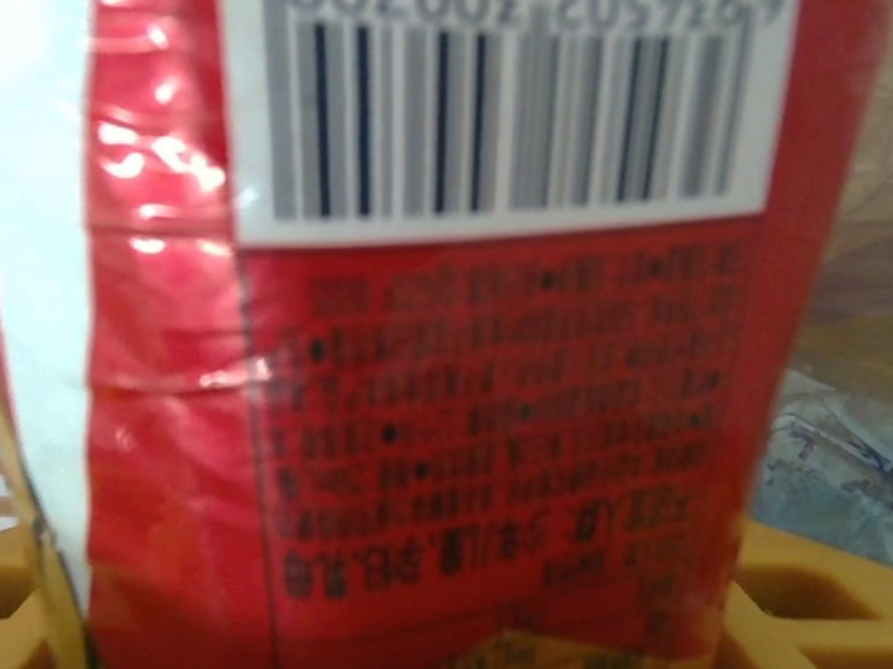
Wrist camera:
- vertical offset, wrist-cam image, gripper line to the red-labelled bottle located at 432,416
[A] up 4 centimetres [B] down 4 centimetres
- A
